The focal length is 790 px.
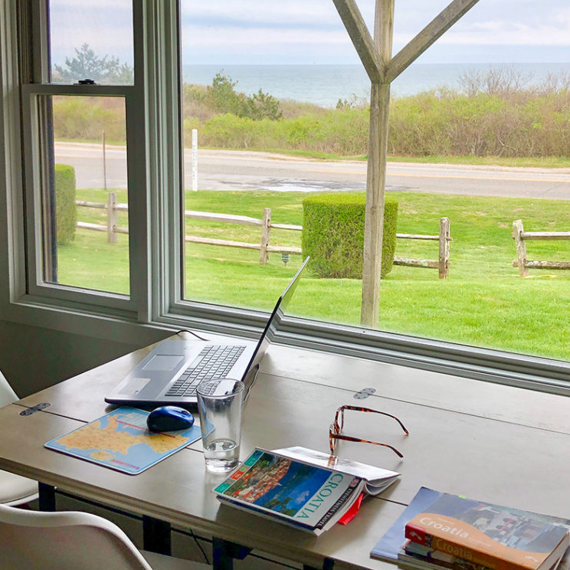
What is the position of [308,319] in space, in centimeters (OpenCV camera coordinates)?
(7, 11, 248)

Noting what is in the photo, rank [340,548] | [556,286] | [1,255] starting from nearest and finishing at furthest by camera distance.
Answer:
[340,548] → [556,286] → [1,255]

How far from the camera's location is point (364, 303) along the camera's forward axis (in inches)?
96.3

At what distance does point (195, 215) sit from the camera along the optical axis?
8.63 ft

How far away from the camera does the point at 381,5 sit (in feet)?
7.33

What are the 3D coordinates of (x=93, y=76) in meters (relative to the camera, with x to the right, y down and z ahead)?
(-0.63, -0.68, 2.58)

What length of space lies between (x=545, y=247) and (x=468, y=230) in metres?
0.22

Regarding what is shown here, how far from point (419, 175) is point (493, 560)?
1.42 m

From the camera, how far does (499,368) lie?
2130mm

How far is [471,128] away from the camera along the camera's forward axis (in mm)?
2182

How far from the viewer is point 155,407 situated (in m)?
1.69

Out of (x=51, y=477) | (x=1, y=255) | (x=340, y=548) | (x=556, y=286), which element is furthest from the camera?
(x=1, y=255)

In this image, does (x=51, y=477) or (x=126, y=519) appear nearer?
(x=51, y=477)

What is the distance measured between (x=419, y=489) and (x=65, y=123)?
190 cm

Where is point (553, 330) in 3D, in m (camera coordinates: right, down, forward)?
(0.77, 0.13, 2.24)

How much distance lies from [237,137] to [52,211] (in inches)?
29.2

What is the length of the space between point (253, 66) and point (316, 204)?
0.48 meters

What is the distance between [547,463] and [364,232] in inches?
44.8

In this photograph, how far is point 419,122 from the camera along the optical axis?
2263 mm

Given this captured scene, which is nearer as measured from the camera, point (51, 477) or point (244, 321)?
point (51, 477)

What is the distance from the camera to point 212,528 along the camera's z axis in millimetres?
1245

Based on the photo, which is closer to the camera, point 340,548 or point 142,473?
point 340,548

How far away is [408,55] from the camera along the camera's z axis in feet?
7.29
